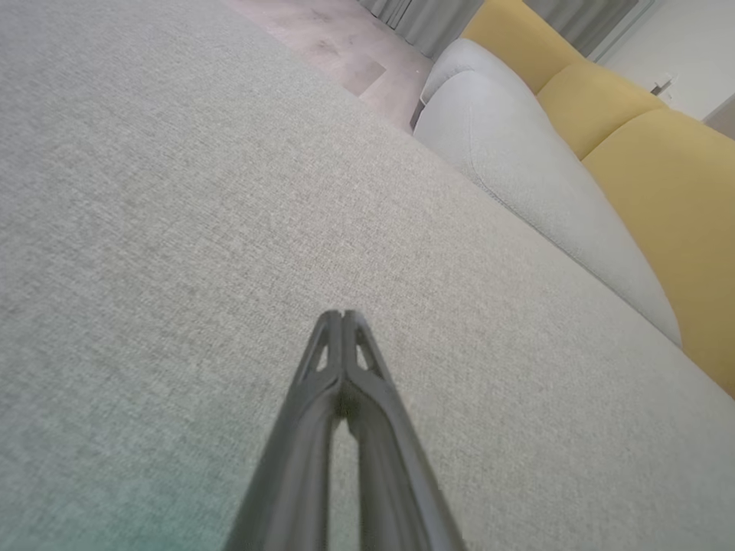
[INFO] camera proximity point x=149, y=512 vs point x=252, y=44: Point x=149, y=512.
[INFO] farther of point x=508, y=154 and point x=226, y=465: Point x=508, y=154.
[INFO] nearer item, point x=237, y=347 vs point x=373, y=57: Point x=237, y=347.
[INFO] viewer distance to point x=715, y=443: 30.6 centimetres.
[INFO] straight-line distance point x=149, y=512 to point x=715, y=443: 41.1 centimetres.
